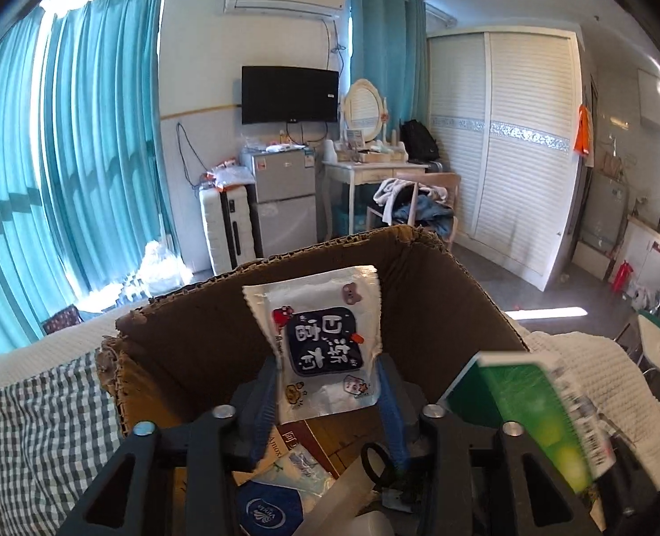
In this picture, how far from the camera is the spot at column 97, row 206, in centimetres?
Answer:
136.1 cm
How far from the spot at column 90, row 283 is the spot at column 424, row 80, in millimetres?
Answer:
3290 mm
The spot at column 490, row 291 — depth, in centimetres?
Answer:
168.9 cm
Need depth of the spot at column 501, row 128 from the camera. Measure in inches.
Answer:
64.9 in
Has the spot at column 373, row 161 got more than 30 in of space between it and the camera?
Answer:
yes
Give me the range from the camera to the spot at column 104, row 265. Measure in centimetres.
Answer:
154.1 cm
